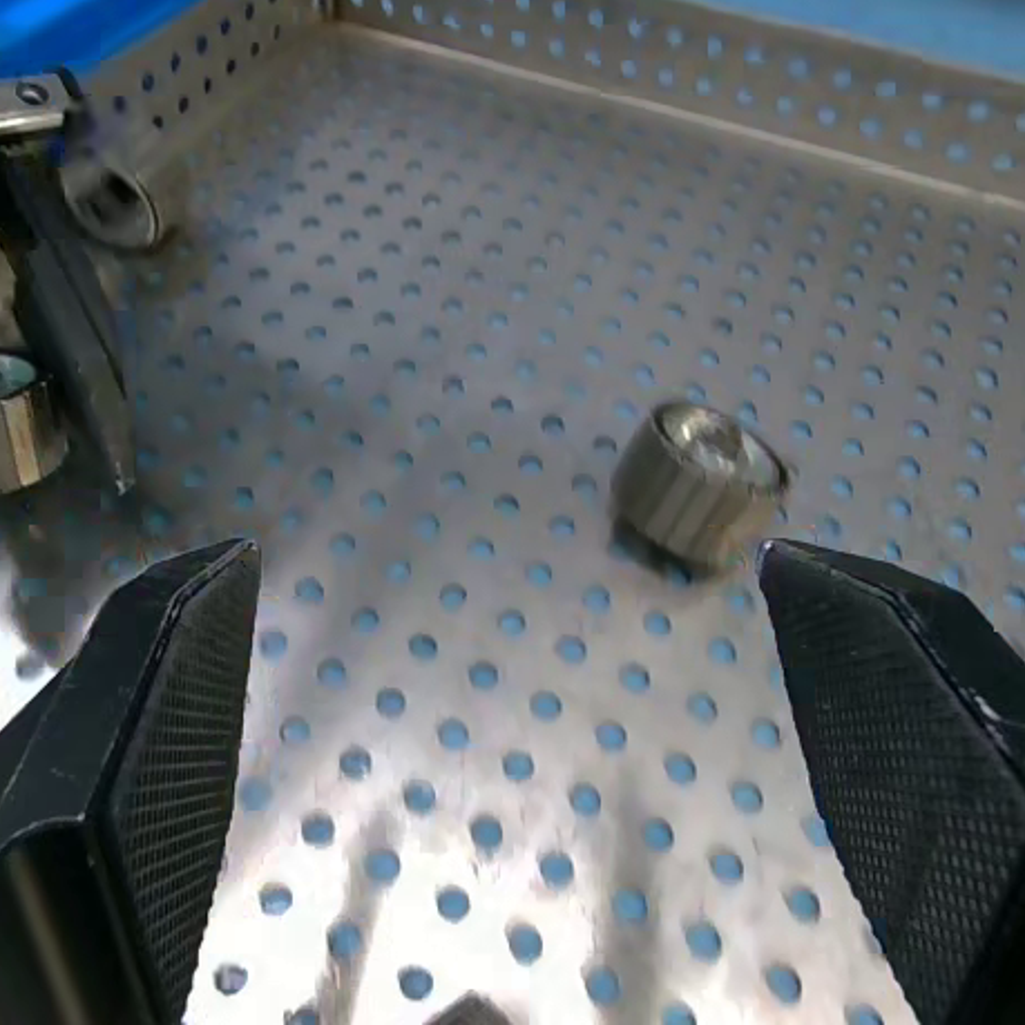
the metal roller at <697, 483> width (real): 1.6 inches
